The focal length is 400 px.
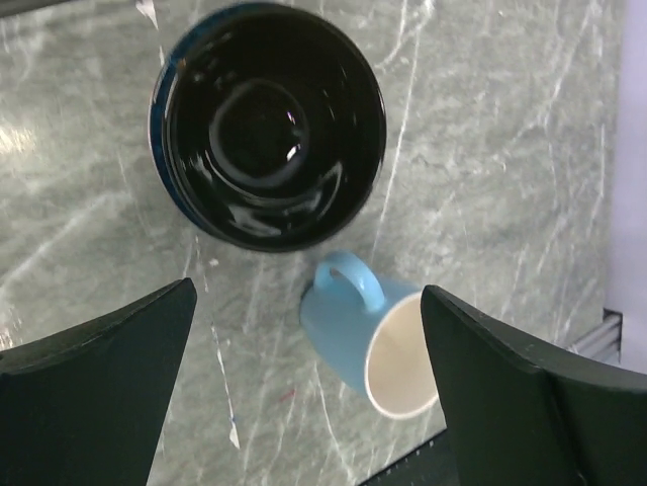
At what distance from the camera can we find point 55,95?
213 mm

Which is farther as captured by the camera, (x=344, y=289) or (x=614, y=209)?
(x=614, y=209)

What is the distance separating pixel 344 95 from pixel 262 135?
5.3cm

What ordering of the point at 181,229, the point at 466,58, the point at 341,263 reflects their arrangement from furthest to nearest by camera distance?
the point at 466,58 > the point at 181,229 > the point at 341,263

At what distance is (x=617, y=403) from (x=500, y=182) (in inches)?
16.60

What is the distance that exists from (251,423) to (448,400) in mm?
236

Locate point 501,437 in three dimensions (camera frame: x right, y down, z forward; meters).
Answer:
(0.038, 0.040, 0.082)

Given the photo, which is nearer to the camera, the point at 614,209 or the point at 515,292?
the point at 515,292

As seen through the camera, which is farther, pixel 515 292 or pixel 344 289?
pixel 515 292

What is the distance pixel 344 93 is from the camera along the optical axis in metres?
0.21

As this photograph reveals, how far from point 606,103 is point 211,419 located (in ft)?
2.00

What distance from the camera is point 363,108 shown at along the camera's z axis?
0.21 metres

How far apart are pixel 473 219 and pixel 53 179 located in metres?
0.37

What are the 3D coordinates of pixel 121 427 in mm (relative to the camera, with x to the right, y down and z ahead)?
(-50, 46, 99)

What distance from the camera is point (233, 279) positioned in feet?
0.93

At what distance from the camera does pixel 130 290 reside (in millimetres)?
249

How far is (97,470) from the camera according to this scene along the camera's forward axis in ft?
0.29

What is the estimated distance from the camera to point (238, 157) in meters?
0.23

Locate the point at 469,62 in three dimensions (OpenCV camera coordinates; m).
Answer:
(0.141, -0.175, 0.376)

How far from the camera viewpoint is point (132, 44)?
228 mm

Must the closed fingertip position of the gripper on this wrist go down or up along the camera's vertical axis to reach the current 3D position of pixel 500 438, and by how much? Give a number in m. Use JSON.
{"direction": "down", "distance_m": 0.023}

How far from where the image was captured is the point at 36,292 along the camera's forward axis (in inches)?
8.77

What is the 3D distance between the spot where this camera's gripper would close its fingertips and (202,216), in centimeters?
6.3

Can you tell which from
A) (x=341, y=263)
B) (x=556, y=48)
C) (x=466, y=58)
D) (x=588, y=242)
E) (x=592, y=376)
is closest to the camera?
(x=592, y=376)

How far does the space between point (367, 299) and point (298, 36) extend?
14.1cm

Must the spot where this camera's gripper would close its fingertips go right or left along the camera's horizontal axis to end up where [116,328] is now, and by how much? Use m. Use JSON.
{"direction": "left", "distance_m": 0.045}

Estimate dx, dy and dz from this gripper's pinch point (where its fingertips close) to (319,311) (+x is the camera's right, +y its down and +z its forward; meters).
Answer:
(0.004, 0.030, 0.137)
